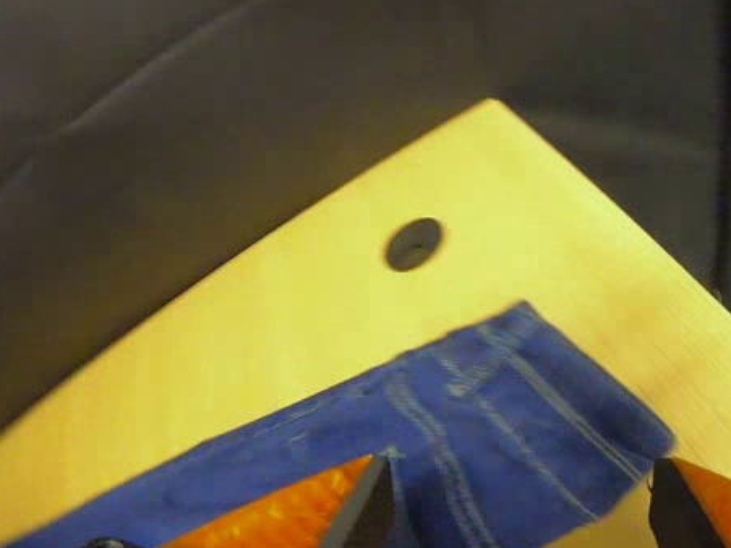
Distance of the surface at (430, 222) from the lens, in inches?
15.0
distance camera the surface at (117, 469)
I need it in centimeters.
40.2
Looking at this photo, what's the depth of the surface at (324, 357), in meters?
0.350
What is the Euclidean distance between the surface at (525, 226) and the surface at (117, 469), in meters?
0.417
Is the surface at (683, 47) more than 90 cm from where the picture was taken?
No.
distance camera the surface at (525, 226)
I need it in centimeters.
32.8
